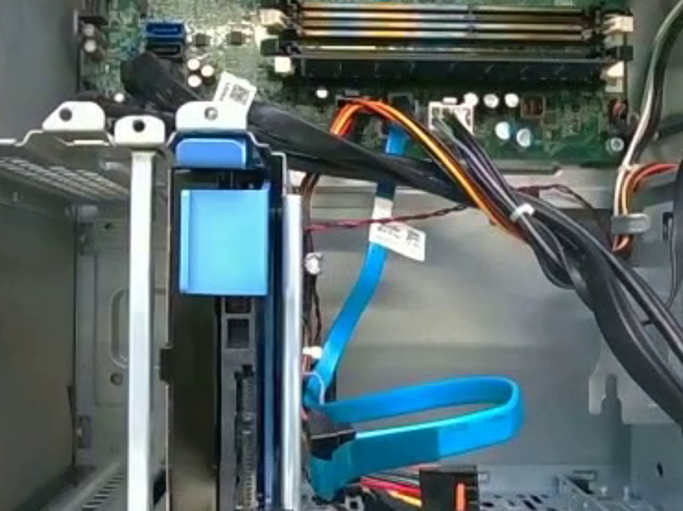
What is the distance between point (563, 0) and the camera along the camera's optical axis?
1.089ft

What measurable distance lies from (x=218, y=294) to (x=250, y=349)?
0.016 metres

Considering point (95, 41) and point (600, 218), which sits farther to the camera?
point (600, 218)

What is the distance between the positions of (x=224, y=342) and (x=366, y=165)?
10.7 cm

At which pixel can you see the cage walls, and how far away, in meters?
(137,362), 0.183 meters

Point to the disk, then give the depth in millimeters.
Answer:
[224, 237], 182 millimeters

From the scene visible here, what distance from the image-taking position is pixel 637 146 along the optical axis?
32.1cm

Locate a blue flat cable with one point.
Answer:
(432, 441)

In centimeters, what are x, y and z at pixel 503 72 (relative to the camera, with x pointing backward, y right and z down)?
(-31.2, 6.8, -7.7)

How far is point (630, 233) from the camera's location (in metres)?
0.302

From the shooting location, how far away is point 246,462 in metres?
0.187

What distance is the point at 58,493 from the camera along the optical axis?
28.6 cm

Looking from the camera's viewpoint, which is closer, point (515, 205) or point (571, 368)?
point (515, 205)

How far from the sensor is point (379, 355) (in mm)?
342

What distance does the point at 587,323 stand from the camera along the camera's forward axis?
0.346 metres

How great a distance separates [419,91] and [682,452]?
18.3cm

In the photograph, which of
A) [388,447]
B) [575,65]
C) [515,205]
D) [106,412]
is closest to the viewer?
[388,447]

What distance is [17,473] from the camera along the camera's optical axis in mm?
243

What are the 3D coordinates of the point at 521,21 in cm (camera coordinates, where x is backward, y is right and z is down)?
(-32.3, 7.9, -10.3)

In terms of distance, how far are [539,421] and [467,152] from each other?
141mm
